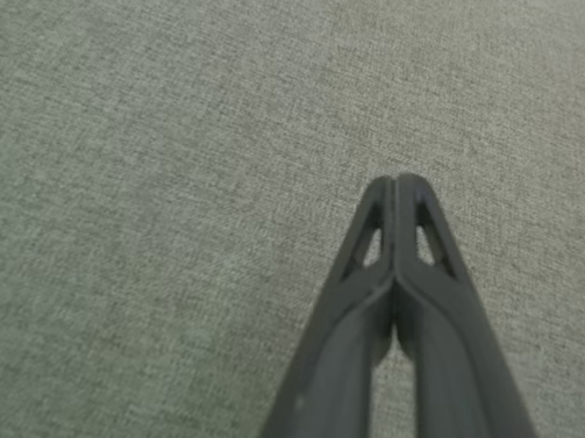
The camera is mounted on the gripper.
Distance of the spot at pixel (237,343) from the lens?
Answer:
about 13.9 cm
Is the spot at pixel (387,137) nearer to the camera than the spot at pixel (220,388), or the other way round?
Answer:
the spot at pixel (220,388)
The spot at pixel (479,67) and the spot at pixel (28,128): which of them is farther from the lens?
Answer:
the spot at pixel (479,67)
